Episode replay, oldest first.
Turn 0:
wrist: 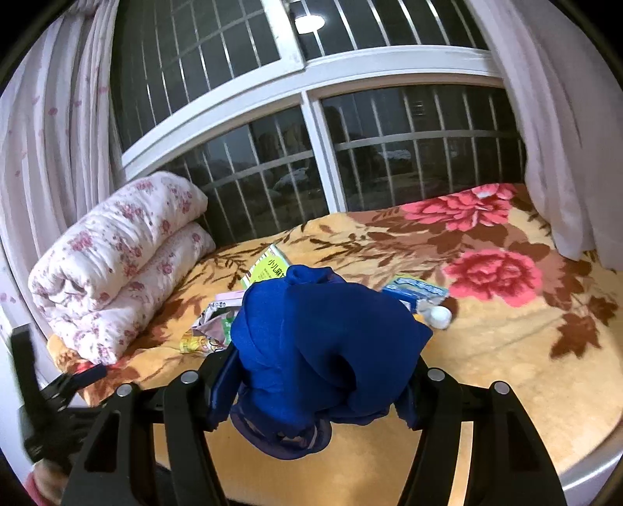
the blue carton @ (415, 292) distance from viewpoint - 29.8 centimetres
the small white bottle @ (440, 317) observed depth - 29.5 centimetres
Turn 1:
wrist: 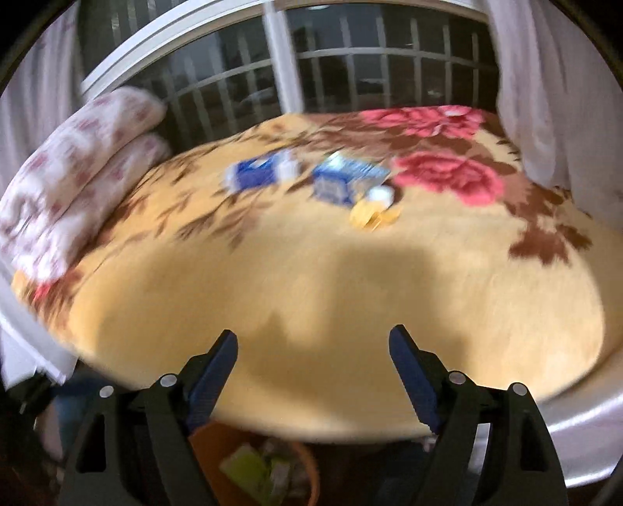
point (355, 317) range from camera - 16.5 centimetres
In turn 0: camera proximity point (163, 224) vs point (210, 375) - point (210, 375)
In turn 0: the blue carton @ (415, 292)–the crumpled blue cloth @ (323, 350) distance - 26.3 centimetres
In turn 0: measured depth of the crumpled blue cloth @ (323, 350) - 7.0 centimetres
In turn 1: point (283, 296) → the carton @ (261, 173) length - 24.0 centimetres
